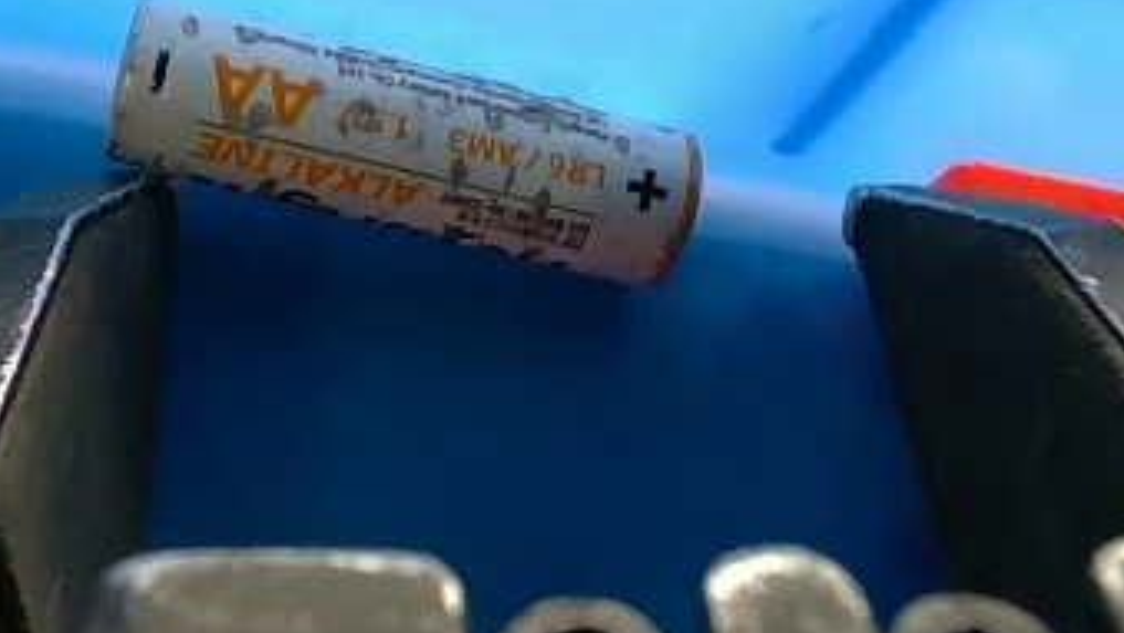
1. The grey AA battery length (millimetres)?
46mm
2. Can I get the width of the grey AA battery (millimetres)?
12mm
